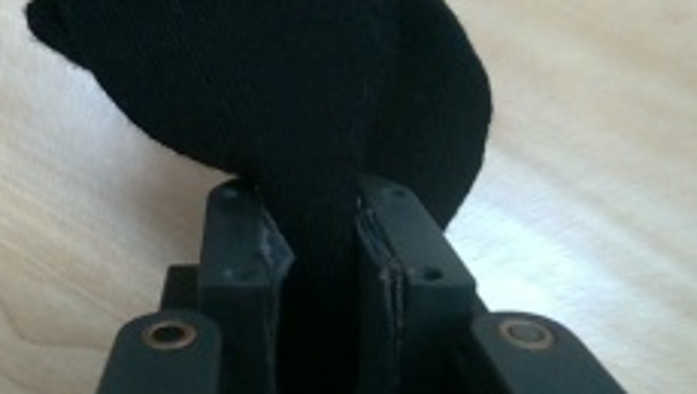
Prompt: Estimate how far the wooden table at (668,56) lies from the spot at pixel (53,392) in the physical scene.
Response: Approx. 192 mm.

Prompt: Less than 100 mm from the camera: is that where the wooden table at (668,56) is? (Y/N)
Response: N.

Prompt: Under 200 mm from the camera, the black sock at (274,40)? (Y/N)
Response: Y.

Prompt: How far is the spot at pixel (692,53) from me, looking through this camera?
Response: Approx. 204 mm.

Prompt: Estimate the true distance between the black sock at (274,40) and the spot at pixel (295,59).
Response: Approx. 4 mm.

